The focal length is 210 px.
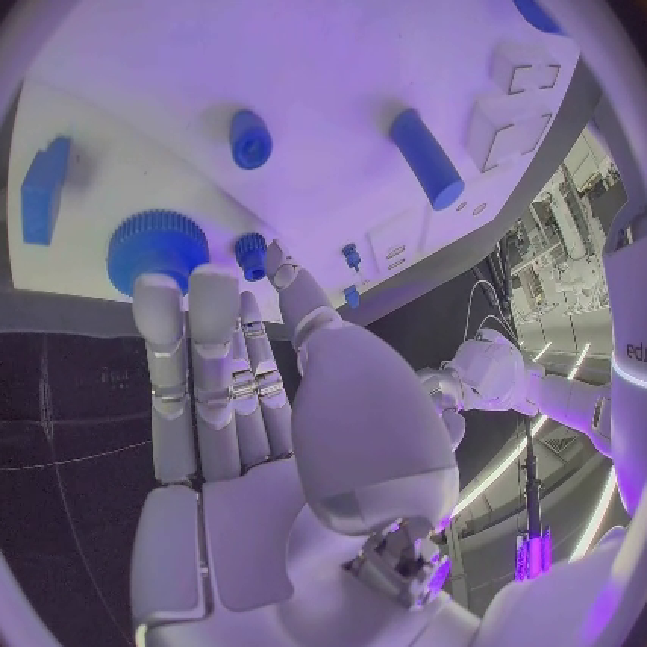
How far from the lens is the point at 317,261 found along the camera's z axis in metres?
0.20

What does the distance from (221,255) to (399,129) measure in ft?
0.40

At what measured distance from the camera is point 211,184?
0.08 metres

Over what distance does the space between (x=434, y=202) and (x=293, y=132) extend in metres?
0.06

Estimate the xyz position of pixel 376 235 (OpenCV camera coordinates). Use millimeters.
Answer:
(50, -66, 184)

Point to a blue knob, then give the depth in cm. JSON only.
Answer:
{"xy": [249, 138], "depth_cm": 5.0}

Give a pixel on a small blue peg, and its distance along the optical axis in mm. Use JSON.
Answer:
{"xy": [252, 253], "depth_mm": 123}

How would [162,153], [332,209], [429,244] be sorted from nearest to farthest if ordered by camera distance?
[162,153], [332,209], [429,244]

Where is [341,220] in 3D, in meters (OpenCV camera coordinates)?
(0.015, -0.065, 0.155)

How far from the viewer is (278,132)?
64mm

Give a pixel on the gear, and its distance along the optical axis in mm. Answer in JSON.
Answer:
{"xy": [156, 247], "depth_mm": 78}

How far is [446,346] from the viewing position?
672 millimetres

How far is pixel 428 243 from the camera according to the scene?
0.25 m

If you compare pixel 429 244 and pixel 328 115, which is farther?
pixel 429 244

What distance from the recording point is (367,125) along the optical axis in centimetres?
7.3

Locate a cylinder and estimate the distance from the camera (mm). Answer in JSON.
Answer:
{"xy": [429, 159], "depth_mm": 70}

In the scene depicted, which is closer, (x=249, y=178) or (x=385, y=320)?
(x=249, y=178)

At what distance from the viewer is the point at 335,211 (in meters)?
0.13

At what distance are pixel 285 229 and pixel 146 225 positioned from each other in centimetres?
8.5

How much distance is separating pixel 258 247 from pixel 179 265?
0.168 feet

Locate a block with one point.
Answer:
(47,190)

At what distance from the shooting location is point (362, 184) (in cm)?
11.0
